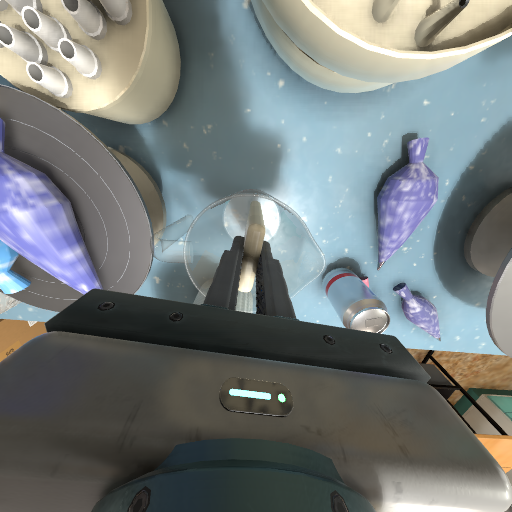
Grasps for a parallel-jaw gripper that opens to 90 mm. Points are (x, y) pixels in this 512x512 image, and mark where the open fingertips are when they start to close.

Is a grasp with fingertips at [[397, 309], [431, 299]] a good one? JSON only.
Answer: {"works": true}

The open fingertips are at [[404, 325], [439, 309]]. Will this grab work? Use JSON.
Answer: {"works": true}

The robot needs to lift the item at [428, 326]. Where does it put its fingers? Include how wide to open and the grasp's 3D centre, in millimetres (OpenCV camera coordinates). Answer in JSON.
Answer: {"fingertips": [[400, 322], [437, 301]], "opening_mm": 82, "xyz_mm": [342, 119, 400]}

